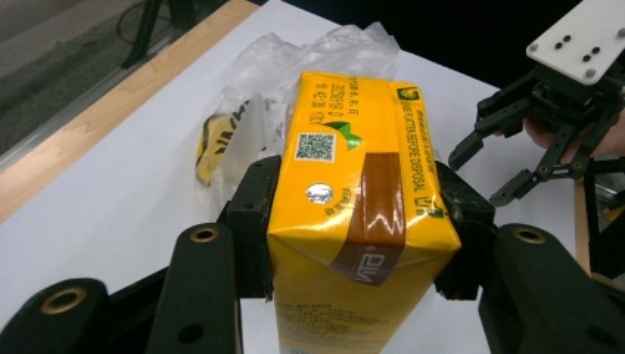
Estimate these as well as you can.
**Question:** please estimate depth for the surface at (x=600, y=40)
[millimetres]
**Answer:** 232 millimetres

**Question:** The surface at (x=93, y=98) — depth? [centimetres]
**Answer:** 122.2 centimetres

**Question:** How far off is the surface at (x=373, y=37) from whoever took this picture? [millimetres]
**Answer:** 393 millimetres

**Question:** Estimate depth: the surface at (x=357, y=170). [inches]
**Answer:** 3.2 inches

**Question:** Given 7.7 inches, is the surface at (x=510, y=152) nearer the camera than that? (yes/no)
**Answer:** no

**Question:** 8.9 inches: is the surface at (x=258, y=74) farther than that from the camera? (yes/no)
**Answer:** yes

